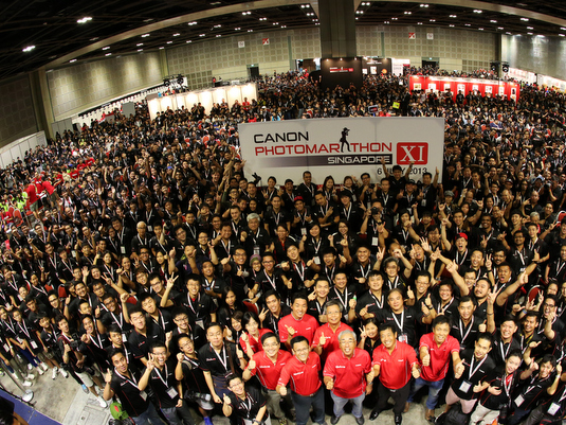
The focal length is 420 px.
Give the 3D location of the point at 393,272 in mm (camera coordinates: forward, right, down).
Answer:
(4744, 1260, 689)

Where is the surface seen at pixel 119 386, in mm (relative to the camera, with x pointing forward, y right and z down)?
(4185, -1559, 1662)

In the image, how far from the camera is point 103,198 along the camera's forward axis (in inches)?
401

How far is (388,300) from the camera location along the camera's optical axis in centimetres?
432

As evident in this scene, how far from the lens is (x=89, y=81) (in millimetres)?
35082

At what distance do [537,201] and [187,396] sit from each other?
260 inches

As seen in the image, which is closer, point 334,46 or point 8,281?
point 8,281

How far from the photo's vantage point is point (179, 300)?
525 cm

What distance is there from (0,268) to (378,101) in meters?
16.9

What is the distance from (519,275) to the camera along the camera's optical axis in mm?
4684

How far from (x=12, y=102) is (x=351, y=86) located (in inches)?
768

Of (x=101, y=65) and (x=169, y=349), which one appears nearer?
(x=169, y=349)

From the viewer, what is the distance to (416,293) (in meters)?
4.90

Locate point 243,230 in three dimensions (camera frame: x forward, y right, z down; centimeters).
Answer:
(649, -58, 27)

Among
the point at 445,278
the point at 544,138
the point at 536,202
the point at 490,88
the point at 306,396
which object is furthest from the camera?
the point at 490,88

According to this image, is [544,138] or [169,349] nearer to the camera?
[169,349]

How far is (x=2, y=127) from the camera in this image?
81.7 ft

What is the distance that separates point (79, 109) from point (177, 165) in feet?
90.3

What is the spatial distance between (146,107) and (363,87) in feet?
45.3

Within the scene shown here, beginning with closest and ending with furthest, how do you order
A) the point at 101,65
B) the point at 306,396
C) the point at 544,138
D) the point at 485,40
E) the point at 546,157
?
the point at 306,396 → the point at 546,157 → the point at 544,138 → the point at 101,65 → the point at 485,40

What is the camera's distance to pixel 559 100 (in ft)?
75.9

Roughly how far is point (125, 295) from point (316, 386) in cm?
245

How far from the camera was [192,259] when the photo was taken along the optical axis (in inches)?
235
